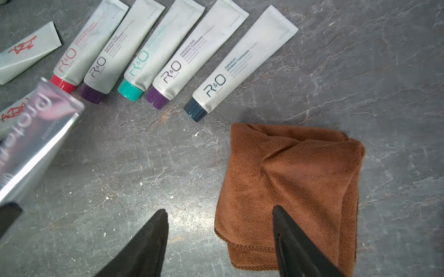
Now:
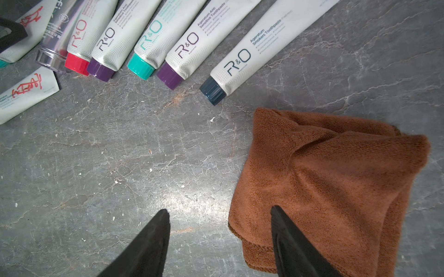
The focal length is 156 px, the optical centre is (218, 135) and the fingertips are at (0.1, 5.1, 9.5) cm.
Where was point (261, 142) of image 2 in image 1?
[236, 153]
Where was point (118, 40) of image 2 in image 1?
[108, 67]
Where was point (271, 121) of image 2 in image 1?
[244, 134]
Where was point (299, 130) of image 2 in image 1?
[268, 141]
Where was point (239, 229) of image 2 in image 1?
[223, 231]
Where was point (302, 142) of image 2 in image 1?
[270, 150]
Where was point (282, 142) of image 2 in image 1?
[253, 152]
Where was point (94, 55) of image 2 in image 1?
[86, 81]
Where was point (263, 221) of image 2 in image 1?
[244, 222]
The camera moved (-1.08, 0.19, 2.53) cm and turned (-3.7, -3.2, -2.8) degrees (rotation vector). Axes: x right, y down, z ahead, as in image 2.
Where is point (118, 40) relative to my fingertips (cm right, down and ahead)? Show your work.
In image 1: (108, 67)
Lens distortion: small
Corrected for the turn = (108, 67) rotated by (3.7, 3.2, 2.8) degrees = (121, 52)
Parallax in y = 52 - 40 = 12 px
Pixels from centre = 52 - 135 = -83 px
Depth = (focal length * move down - pixels from centre * move ahead) / parallax = (156 * 0.19 - (-83) * 2.53) / 12 = (29.64 - (-209.99)) / 12 = 239.63 / 12 = 20.0 cm
Right of the camera ≈ -13.0 cm
Down from the camera ≈ -11.4 cm
From the fingertips = (right, down, depth) - fingertips = (-13.0, -11.4, 20.0) - (0.1, 5.1, 9.5) = (-13.1, -16.5, 10.5) cm
Is that point where the fingertips would close? no
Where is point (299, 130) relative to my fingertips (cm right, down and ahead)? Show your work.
In image 1: (268, 141)
Lens distortion: small
Corrected for the turn = (268, 141) rotated by (3.7, 3.2, 2.8) degrees = (278, 134)
Parallax in x = 278 - 299 = -21 px
Pixels from centre = 278 - 218 = 60 px
Depth = (focal length * move right - pixels from centre * move ahead) / parallax = (156 * (-1.08) - 60 * 2.53) / (-21) = (-168.48 - 151.8) / (-21) = -320.28 / (-21) = 15.3 cm
Right of the camera = (x - centre x) * depth / focal length = (299 - 218) * 15.3 / 156 = 7.9 cm
Down from the camera = (y - centre y) * depth / focal length = (130 - 135) * 15.3 / 156 = -0.5 cm
From the fingertips = (right, down, depth) - fingertips = (7.9, -0.5, 15.3) - (0.1, 5.1, 9.5) = (7.8, -5.6, 5.8) cm
Is that point where the fingertips would close? no
